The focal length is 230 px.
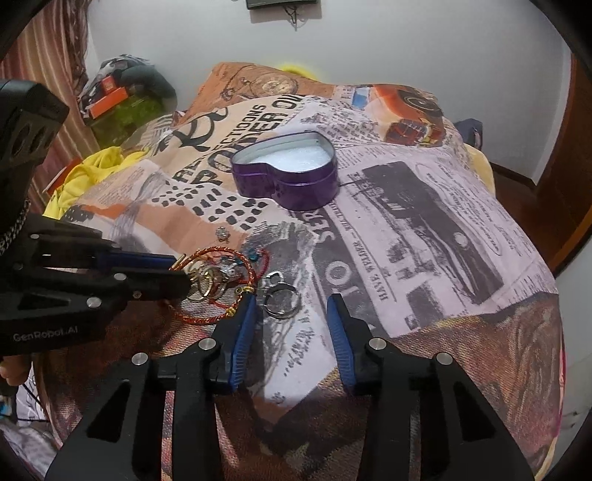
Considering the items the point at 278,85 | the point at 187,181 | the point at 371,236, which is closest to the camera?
the point at 371,236

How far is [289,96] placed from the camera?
0.348m

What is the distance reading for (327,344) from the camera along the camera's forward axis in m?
0.106

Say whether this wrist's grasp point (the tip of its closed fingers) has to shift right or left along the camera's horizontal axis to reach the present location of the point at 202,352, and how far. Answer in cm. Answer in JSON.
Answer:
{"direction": "left", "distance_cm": 3.2}

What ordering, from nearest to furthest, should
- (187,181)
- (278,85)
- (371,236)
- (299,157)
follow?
(371,236), (299,157), (187,181), (278,85)

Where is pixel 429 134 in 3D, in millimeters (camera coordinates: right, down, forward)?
(250, -196, 317)

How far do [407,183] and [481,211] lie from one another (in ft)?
0.276

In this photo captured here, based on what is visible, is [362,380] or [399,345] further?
[399,345]

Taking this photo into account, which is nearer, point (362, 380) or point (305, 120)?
point (362, 380)

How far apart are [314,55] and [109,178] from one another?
133.1cm

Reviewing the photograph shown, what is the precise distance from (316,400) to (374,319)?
0.052 metres

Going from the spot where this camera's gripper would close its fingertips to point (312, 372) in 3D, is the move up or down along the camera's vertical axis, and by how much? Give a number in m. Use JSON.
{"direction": "down", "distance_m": 0.024}

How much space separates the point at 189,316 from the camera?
12.3cm

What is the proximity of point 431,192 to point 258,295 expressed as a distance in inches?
6.97

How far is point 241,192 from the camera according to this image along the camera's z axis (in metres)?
0.212

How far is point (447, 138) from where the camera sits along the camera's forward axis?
0.310m

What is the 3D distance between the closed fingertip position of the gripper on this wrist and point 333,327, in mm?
37

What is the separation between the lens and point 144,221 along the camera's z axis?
163 mm

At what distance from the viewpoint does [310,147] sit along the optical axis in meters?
0.219

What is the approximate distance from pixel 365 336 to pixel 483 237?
150 mm

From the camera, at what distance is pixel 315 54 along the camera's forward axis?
974 millimetres

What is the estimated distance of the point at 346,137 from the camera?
0.284 m

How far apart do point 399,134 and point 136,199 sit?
0.370 m

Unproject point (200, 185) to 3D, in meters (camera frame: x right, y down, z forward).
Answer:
(-0.091, -0.061, 0.217)

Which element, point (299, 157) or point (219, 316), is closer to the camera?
point (219, 316)

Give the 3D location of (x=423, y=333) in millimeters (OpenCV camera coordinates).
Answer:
(71, 47, 99)

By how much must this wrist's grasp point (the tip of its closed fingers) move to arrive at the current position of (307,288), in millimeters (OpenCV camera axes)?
(10, -11, 4)
